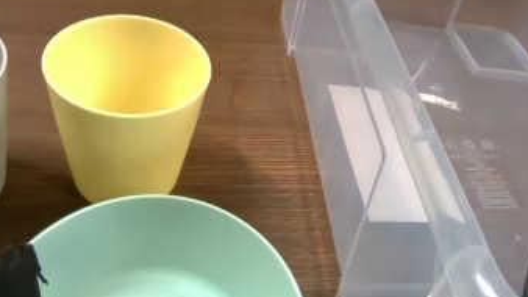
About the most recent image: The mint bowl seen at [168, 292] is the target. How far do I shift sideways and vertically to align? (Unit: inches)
2.2in left, then 4.8in down.

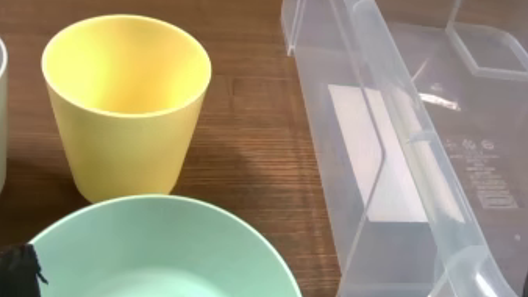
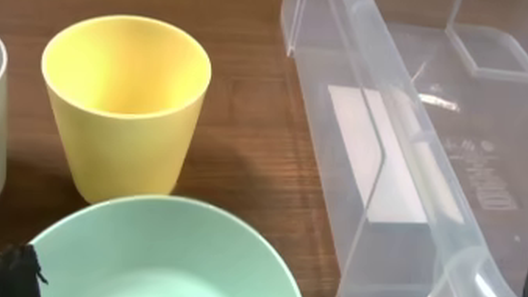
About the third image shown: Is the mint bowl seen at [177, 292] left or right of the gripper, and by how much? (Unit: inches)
2.0in left.

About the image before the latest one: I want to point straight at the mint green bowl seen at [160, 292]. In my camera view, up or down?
Down.

